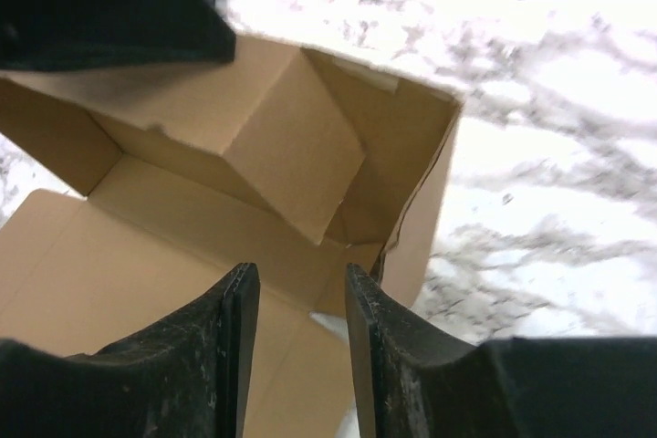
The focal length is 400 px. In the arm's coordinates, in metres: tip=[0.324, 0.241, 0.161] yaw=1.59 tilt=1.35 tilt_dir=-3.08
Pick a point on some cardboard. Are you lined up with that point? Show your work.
Cardboard: at (265, 160)
Spot straight below the gripper: (351, 342)
Offset right in the image ≈ -0.008 m
Offset up in the image ≈ 0.036 m
Image right, in the arm's axes = (cos(yaw), sin(yaw)) = (cos(1.59), sin(1.59)) = (-0.019, 1.000)
Image up, in the arm's axes = (-sin(yaw), cos(yaw)) = (-1.000, -0.019)
Move = offset right × image right + offset up × image up = -0.008 × (-0.019, 1.000) + 0.036 × (-1.000, -0.019) = (-0.036, -0.009) m
New position = tip + move = (0.324, 0.241) + (-0.036, -0.009) = (0.288, 0.232) m
Length of the move = √((-0.036)² + (-0.009)²) = 0.037 m
Lined up (within 0.02 m)? 0.037 ≥ 0.02, so no
